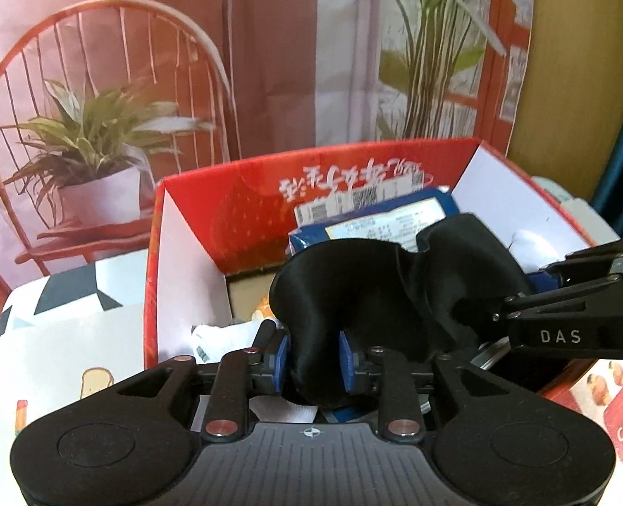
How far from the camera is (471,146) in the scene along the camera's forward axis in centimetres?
25.7

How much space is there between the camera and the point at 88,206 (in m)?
0.36

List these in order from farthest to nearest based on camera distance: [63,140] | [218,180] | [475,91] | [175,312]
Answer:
[475,91] → [63,140] → [218,180] → [175,312]

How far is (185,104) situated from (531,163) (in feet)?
2.05

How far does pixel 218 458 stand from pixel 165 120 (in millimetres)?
381

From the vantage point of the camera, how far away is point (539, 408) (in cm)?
5.3

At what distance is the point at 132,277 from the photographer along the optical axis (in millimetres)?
306

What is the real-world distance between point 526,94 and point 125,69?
2.058ft

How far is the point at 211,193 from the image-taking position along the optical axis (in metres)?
0.21

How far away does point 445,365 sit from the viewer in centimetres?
8.4

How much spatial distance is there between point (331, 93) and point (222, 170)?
0.779ft

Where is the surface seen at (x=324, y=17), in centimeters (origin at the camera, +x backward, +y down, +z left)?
(-29.0, -28.4, -1.5)

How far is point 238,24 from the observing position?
27.1 centimetres

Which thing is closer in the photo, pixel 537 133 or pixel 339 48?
pixel 339 48

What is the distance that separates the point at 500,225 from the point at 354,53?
10.79 inches

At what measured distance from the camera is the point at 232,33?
0.28m

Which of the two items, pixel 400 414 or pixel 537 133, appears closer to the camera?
pixel 400 414

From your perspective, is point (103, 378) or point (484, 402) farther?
point (103, 378)

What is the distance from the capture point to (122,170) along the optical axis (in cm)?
34.7

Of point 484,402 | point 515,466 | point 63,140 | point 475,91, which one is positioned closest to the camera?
point 515,466

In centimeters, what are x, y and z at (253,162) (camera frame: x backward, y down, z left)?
(-21.1, -6.5, 4.1)

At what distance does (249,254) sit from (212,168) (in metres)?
0.09

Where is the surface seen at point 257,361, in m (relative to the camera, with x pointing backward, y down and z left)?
(-0.097, 0.036, 0.018)
